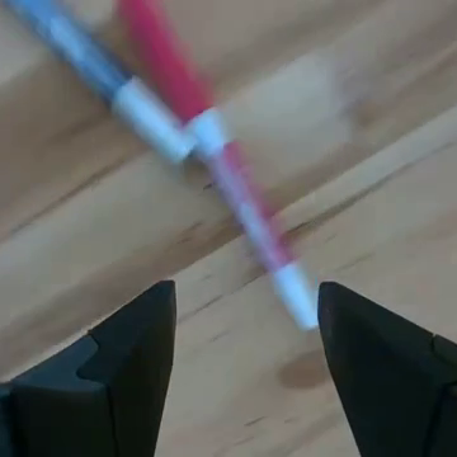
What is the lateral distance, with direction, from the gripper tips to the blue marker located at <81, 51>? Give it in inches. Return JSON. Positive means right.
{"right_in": -2.1}
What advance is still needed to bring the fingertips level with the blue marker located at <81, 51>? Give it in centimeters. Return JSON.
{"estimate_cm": 4.9}
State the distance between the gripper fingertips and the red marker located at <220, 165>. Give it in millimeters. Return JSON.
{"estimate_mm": 58}
